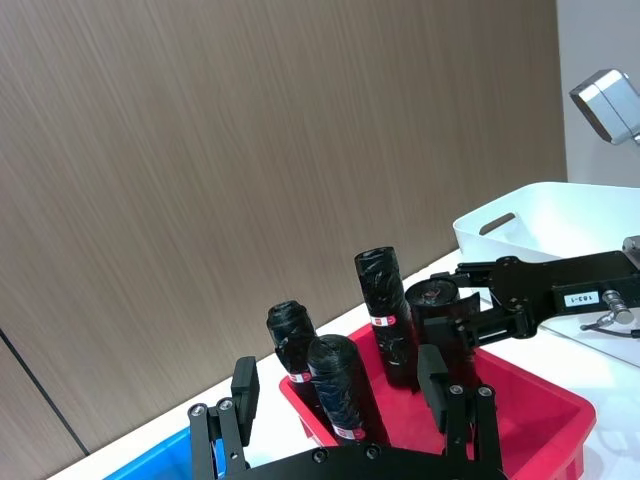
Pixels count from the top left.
### From the camera, how far is the spot at (32, 148) (metres)? Roughly is fine. Reply in plain English.
0.43m.

### The spot at (285, 289) from the spot at (32, 148), distance (metres)? Roughly is fine. Reply in plain English.
roughly 0.36m

### In terms of distance from the camera, does the spot at (624, 287) exceed the spot at (441, 136)?
nope

### how far apart the spot at (111, 450) and the spot at (539, 227)
Use metres. Roughly is fine. Reply in plain English.
roughly 0.71m

### In this photo, does the spot at (262, 378) lie less than 0.42m from the point the shot was taken from?
nope

### Can you see whether the spot at (539, 227) or the spot at (111, 450) is farther from the camera? Reply in plain English.
Looks like the spot at (539, 227).

